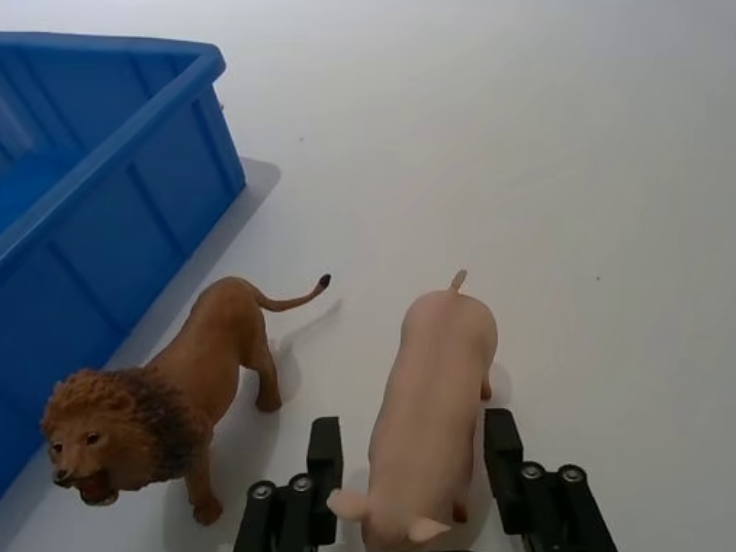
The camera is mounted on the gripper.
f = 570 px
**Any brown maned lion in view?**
Yes.

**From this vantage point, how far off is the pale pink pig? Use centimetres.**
Close to 16.0 centimeters.

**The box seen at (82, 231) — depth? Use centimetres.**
The box seen at (82, 231) sits about 21.4 centimeters away.

